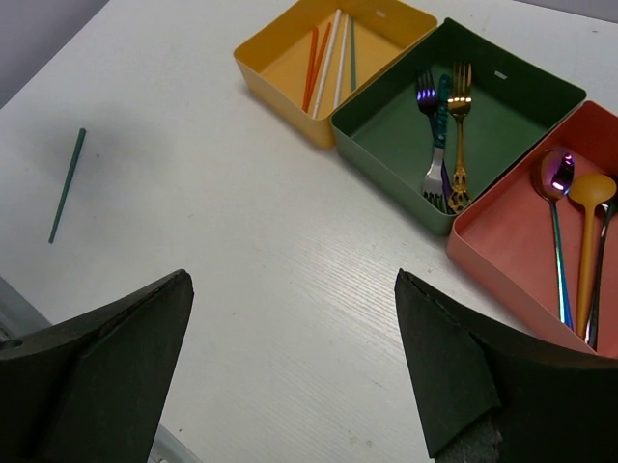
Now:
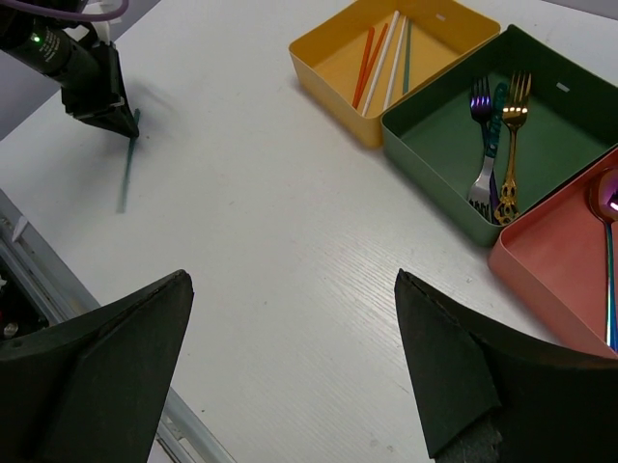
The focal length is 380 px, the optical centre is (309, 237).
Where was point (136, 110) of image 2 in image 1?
[81, 129]
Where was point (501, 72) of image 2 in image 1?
[443, 64]
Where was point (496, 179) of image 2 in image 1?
[447, 169]
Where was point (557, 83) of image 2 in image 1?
[495, 71]
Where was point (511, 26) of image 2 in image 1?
[447, 19]
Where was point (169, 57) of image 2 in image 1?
[112, 71]
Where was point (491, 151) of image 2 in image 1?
[440, 142]
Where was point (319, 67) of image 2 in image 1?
[265, 71]
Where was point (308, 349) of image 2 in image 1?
[280, 355]
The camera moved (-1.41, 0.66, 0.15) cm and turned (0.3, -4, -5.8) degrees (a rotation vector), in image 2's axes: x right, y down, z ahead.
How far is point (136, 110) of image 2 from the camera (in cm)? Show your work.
In image 1: (81, 129)
Lens distortion: small
Without the rotation = (81, 129) rotated by (-0.3, 4, 5.8) degrees = (127, 115)
Parallax in x = 127 − 136 = -9 px, too small to triangulate
Depth ≈ 60.6 cm
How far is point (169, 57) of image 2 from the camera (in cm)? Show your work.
In image 1: (112, 71)
Lens distortion: small
Without the rotation = (112, 71) rotated by (-0.3, 4, 5.8) degrees = (162, 61)
Parallax in x = 162 − 169 = -7 px, too small to triangulate
Depth ≈ 64.6 cm
